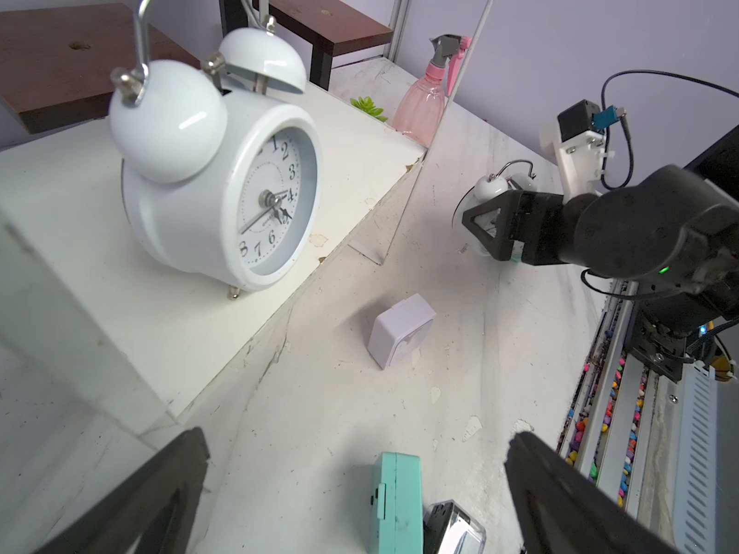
Range to point 602,207?
=> 22.1 centimeters
Range to point 563,522?
=> 7.7 centimeters
Range to point 47,152?
=> 19.1 centimeters
